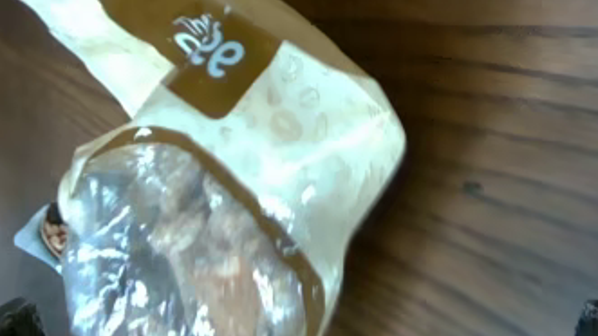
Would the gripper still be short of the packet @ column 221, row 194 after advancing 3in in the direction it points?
no
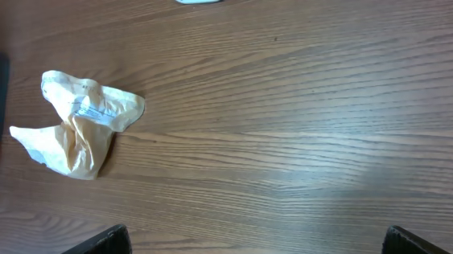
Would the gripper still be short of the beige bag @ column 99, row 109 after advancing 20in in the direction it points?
no
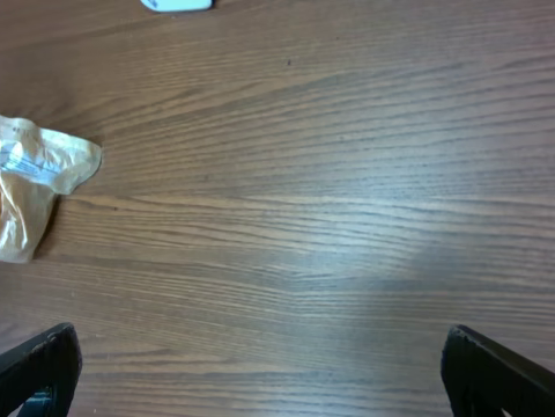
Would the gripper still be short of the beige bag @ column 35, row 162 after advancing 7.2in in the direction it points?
yes
